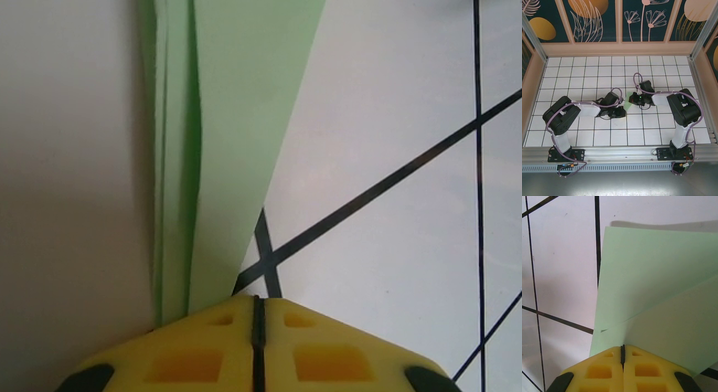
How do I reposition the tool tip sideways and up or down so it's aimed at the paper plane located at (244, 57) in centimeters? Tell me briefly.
Shift it 0.3 cm left and 5.3 cm up.
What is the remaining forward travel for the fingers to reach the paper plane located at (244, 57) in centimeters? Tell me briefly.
1.3 cm in the pointing direction.
